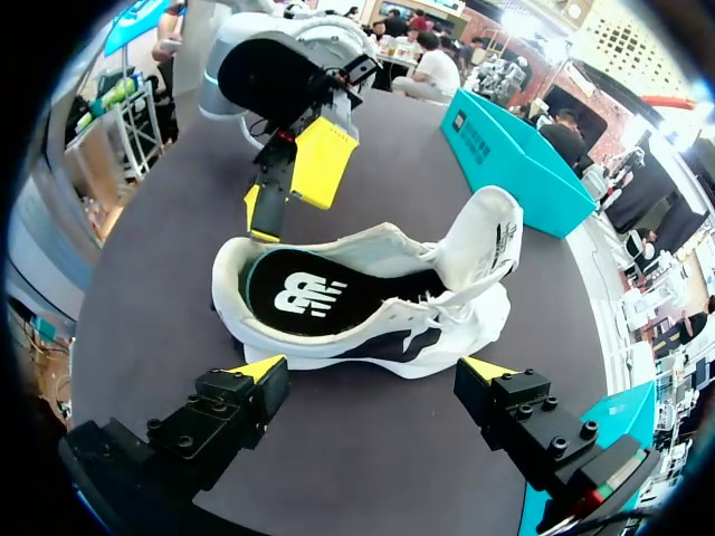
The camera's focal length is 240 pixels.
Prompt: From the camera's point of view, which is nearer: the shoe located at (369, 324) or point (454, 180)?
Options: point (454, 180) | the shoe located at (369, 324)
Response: the shoe located at (369, 324)

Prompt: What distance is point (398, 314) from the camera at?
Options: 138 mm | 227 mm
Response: 138 mm

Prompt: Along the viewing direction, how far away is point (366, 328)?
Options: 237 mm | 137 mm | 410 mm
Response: 137 mm

